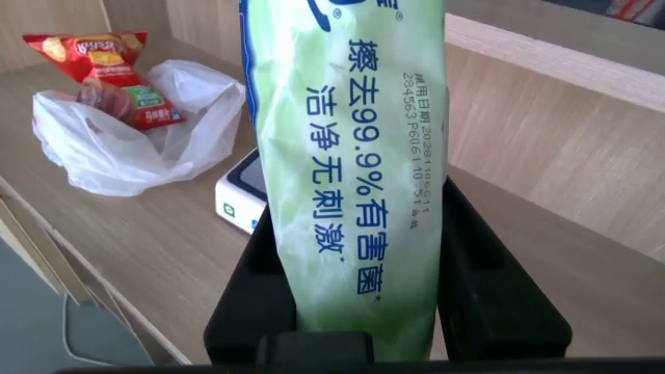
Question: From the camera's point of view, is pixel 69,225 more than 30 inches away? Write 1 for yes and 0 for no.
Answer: 0

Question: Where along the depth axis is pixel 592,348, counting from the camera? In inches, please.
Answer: 14.2 inches from the camera.

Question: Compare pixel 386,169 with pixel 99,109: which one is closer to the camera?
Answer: Closer: pixel 386,169

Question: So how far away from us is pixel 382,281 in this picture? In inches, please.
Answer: 3.0 inches.

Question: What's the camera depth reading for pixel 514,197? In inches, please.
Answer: I'd say 20.8 inches.

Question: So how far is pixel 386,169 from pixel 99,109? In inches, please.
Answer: It's about 21.8 inches.

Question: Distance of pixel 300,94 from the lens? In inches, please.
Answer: Roughly 2.7 inches from the viewpoint.

